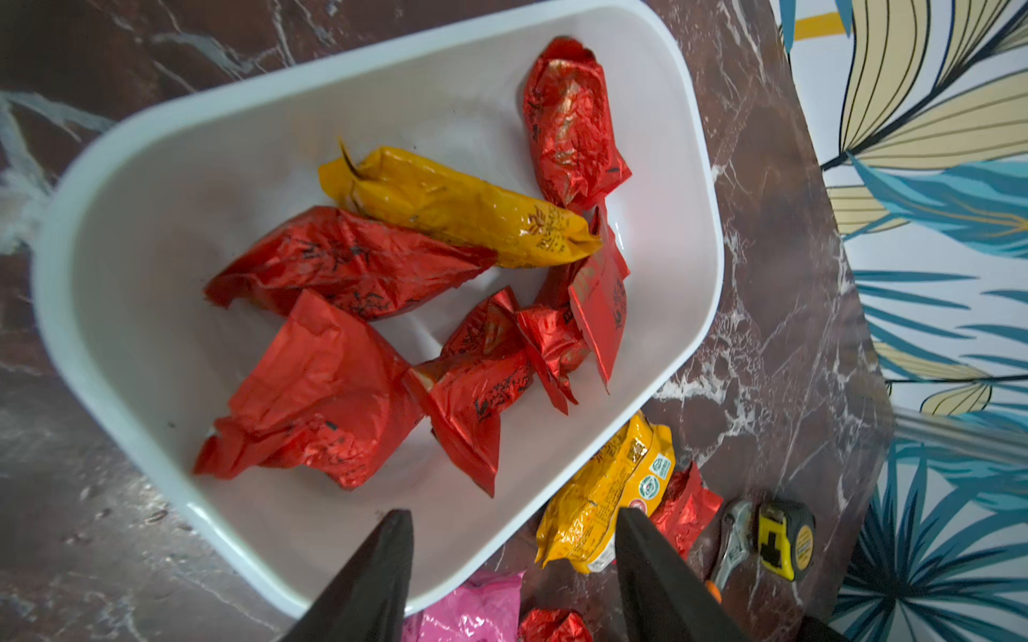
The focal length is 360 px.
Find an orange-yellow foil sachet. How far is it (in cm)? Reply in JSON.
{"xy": [401, 190], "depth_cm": 11.6}
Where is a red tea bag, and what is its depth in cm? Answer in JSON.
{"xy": [372, 266], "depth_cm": 12.7}
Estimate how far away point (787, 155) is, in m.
0.356
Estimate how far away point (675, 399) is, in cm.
30.2
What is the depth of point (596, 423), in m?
0.173
